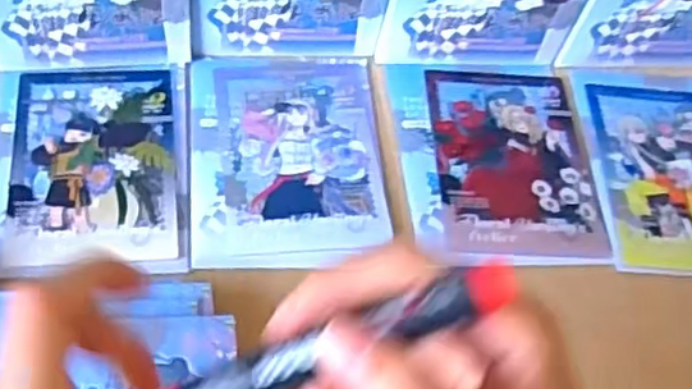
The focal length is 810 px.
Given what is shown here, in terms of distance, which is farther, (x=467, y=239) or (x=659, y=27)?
(x=659, y=27)

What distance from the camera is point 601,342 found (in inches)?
17.41

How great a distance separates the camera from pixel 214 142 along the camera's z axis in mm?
460

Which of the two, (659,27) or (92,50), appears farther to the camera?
(659,27)

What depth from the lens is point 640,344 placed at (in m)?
0.443

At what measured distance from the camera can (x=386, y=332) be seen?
23.0 centimetres

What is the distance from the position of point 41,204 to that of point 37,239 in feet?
0.073

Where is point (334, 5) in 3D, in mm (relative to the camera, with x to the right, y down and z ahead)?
(-7, -110, 471)

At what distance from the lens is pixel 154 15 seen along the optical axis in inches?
17.75

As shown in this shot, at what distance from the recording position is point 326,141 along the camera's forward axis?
1.545 ft

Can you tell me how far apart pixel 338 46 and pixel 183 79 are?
99mm

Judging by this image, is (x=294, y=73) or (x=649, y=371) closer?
(x=649, y=371)

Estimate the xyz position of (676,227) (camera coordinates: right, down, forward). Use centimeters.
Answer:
(18.5, 1.8, 47.4)

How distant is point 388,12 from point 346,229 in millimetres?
136

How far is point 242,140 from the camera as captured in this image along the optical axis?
1.516 ft

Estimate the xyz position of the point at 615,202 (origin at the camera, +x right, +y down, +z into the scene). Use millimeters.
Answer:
(154, 5, 478)

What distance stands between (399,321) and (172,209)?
0.230 m

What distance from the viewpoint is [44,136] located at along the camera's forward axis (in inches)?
17.42

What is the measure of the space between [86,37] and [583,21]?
298mm

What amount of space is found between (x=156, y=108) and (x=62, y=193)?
0.077 metres

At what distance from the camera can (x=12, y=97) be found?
45.5 cm
